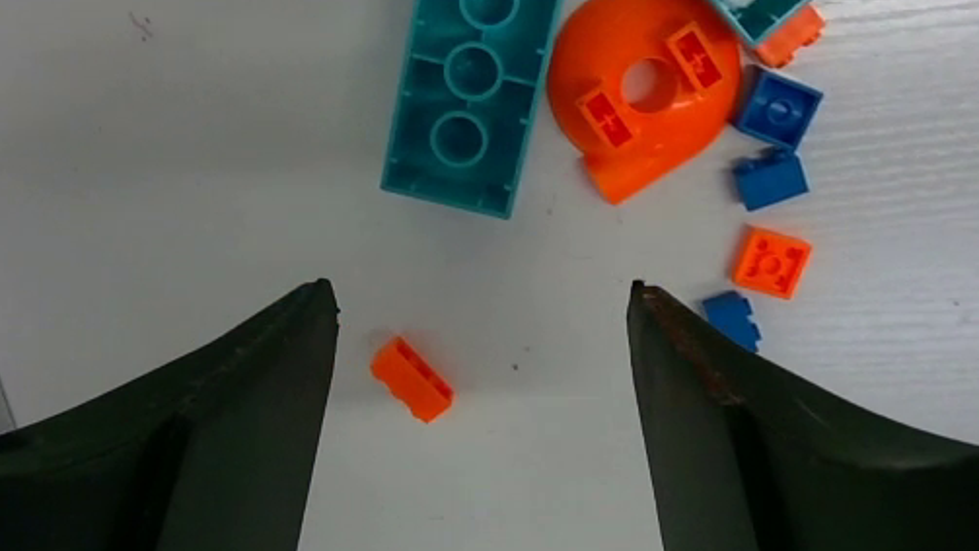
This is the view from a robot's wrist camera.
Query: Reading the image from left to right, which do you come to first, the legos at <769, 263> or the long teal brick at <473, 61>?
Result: the long teal brick
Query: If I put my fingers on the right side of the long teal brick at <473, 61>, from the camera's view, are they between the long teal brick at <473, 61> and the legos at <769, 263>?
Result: yes
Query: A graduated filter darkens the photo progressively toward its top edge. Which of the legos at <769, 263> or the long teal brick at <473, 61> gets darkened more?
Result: the long teal brick
